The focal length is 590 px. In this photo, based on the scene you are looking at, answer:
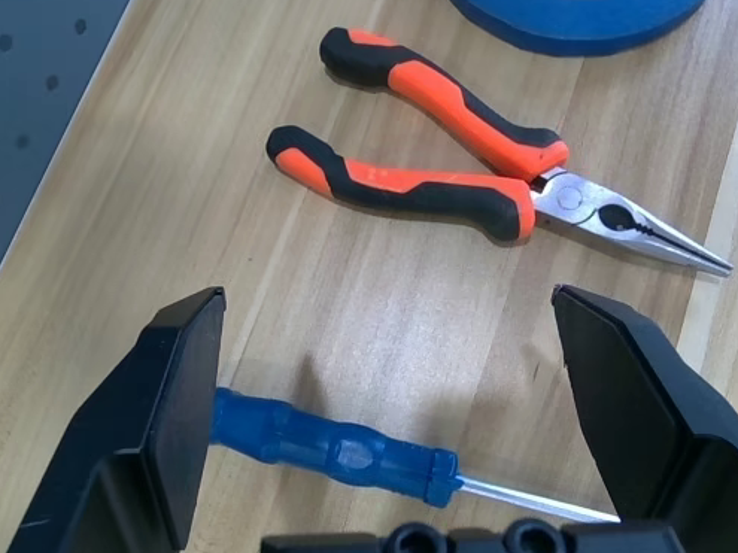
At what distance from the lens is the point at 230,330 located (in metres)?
0.216

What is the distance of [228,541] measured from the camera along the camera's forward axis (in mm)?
202

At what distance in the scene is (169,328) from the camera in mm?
102

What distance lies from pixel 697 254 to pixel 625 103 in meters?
0.062

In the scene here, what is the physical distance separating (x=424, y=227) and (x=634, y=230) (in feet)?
0.232

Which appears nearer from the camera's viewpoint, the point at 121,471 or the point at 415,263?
the point at 121,471

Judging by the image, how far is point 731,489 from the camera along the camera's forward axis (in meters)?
0.079

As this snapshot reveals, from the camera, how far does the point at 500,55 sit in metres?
0.226

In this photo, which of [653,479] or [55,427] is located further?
[55,427]

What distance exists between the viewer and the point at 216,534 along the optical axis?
0.667 feet

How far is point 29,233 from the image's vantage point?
23.2 centimetres

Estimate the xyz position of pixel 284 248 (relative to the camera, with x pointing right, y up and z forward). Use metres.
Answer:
(-0.032, 0.010, 0.219)

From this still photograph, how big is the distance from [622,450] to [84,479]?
0.084 m

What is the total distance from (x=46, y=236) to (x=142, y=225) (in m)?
0.039

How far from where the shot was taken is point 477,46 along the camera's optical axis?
0.229 metres

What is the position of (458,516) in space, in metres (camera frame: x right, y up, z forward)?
(0.030, -0.080, 0.193)

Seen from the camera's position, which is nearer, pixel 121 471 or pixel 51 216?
pixel 121 471

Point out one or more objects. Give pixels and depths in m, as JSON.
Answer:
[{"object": "blue-handled screwdriver", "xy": [333, 444], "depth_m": 0.191}]
